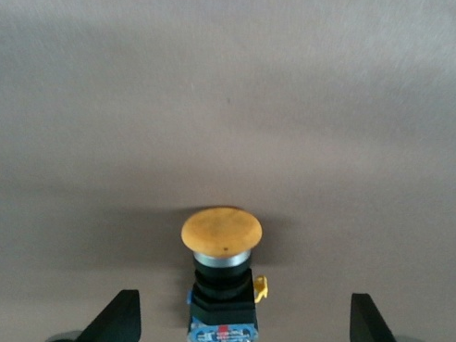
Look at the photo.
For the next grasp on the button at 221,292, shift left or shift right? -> Left.
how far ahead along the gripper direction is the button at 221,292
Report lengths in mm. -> 14mm.
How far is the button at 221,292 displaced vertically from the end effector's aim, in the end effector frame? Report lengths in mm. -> Up: 4mm.
